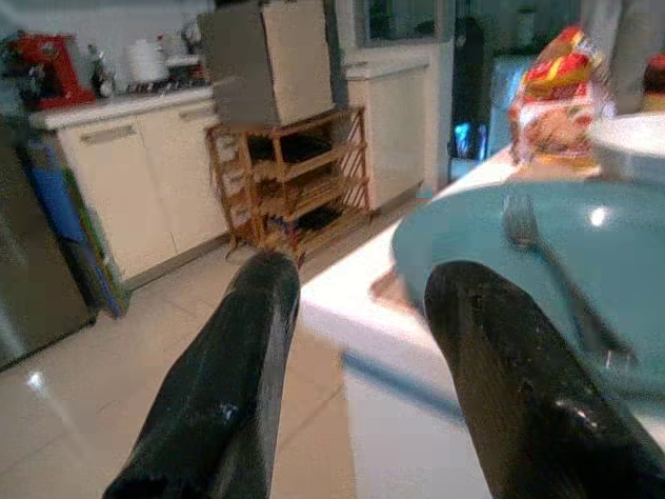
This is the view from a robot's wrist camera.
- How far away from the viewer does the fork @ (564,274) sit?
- 0.253 m
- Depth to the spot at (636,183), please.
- 0.313 m
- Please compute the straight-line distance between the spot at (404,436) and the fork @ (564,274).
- 0.153 m
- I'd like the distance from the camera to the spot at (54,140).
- 1.340 m
